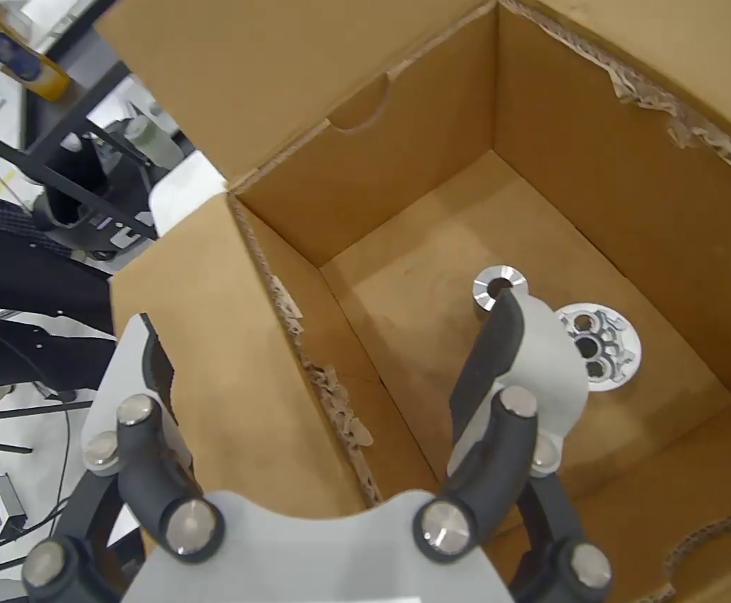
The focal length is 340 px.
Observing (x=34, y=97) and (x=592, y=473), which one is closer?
(x=592, y=473)

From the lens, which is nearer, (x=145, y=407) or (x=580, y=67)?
(x=145, y=407)

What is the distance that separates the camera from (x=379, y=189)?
315mm

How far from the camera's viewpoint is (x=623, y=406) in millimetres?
271

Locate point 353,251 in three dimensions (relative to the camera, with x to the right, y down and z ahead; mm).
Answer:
(-16, -51, 371)

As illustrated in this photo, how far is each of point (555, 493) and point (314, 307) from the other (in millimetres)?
201

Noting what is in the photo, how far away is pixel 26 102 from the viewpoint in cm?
50.7

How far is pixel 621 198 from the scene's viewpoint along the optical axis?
0.762 feet

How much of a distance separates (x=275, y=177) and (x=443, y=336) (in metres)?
0.20

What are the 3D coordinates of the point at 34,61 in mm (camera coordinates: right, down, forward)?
(-534, -386, 445)

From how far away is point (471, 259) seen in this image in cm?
33.0

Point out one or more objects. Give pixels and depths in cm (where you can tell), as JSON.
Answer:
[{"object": "flat perforated disc", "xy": [601, 344], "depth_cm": 23.2}, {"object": "box", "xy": [402, 303], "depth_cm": 34.0}, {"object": "ring", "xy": [492, 284]}]

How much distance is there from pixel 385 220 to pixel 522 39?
193 millimetres

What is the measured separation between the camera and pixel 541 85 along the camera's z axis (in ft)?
0.75

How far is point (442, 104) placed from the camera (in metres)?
0.26

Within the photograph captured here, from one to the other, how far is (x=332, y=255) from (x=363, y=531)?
32.2cm

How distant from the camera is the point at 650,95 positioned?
0.561ft

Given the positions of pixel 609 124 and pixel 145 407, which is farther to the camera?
pixel 609 124
